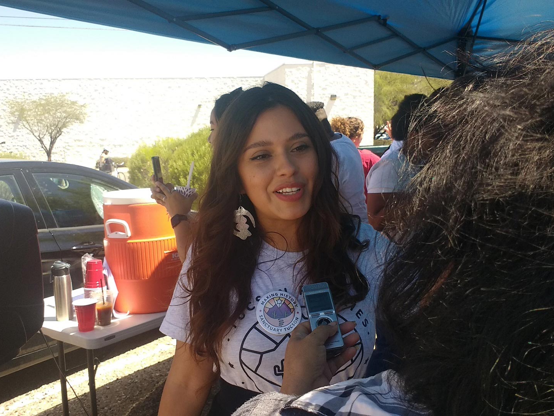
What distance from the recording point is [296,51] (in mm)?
3734

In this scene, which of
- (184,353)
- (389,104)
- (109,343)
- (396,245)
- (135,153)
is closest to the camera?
(396,245)

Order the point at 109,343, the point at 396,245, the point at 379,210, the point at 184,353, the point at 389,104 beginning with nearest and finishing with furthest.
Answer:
1. the point at 396,245
2. the point at 184,353
3. the point at 109,343
4. the point at 379,210
5. the point at 389,104

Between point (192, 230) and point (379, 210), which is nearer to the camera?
point (192, 230)

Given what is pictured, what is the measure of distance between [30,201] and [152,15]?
1870mm

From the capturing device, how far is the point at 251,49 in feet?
10.8

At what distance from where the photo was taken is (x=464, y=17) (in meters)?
3.49

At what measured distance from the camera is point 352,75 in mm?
29932

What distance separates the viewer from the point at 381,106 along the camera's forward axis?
34583 mm

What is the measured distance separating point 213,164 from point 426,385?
1236mm

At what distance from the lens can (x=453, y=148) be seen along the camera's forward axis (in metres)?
0.63

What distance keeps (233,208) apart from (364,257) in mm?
473

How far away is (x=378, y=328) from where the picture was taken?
5.05ft

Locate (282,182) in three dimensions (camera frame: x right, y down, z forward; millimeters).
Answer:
(16, -84, 1579)

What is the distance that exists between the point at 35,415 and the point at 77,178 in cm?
186

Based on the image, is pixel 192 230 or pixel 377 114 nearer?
pixel 192 230

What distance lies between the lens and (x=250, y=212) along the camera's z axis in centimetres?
167

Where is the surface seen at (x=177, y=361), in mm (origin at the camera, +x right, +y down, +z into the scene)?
(-326, 502, 1539)

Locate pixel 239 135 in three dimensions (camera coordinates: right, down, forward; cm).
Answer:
(-13, -24, 161)

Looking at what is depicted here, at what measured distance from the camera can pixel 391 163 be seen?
285 centimetres

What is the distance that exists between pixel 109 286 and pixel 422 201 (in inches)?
77.7

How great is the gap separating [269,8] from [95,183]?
224 centimetres

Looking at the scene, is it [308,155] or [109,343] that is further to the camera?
[109,343]
